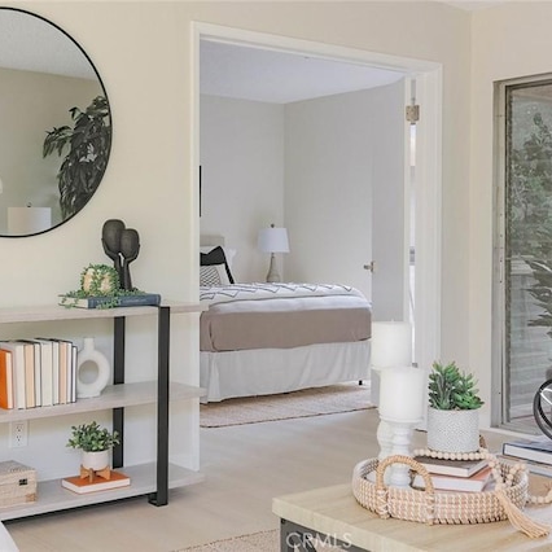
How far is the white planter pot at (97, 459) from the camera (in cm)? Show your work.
Opposite edges: (81, 461), (110, 461)
True size ≈ 11.5 cm
Apparent size = 110 - 81 = 29 px
Focal length ≈ 960 px
Distance from the camera = focal length × true size / apparent size = 960 × 11.5 / 29 = 380.7 cm
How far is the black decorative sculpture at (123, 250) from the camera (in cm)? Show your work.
Opposite edges: (121, 220), (121, 289)
True size ≈ 28.0 cm
Apparent size = 289 - 220 = 69 px
Distance from the camera = focal length × true size / apparent size = 960 × 28.0 / 69 = 389.6 cm
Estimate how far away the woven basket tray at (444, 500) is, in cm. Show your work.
Opposite edges: (352, 489), (528, 495)
True size ≈ 38.8 cm
Apparent size = √((528 - 352)² + (495 - 489)²) = 176 px
Distance from the camera = focal length × true size / apparent size = 960 × 38.8 / 176 = 211.6 cm
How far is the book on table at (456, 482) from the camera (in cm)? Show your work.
Opposite edges: (411, 486), (492, 478)
True size ≈ 18.6 cm
Apparent size = √((492 - 411)² + (486 - 478)²) = 81 px
Distance from the camera = focal length × true size / apparent size = 960 × 18.6 / 81 = 220.4 cm
